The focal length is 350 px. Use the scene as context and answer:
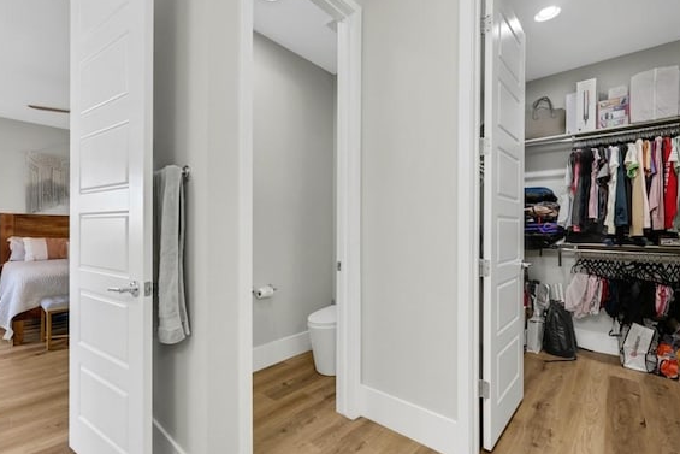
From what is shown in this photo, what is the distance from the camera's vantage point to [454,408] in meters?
1.68

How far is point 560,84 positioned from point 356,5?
95.1 inches

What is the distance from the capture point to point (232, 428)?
1372 mm

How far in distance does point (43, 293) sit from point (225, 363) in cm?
328

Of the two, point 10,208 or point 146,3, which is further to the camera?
point 10,208

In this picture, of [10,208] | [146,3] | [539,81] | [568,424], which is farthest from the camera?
[10,208]

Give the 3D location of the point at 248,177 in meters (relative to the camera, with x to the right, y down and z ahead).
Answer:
(-0.37, -0.20, 1.41)

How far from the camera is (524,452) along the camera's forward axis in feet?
5.60

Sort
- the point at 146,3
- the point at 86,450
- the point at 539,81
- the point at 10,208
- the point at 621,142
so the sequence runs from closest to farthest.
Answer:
1. the point at 146,3
2. the point at 86,450
3. the point at 621,142
4. the point at 539,81
5. the point at 10,208

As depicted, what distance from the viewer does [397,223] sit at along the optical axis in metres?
1.90

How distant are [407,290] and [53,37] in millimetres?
3428

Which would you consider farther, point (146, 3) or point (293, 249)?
point (293, 249)

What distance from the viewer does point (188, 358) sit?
1377 millimetres

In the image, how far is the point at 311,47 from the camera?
293 cm

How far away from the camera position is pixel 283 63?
292 cm

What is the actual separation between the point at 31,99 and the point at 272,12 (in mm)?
3497

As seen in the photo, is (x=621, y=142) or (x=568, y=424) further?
(x=621, y=142)

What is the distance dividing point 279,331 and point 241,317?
1.53 meters

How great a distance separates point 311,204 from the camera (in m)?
3.14

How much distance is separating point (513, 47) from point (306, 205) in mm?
1853

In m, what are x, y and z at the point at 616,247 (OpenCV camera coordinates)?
(2.23, 0.17, 2.90)

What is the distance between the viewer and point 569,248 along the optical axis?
310cm

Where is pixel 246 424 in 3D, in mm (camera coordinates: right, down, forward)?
(-380, 798, 1402)
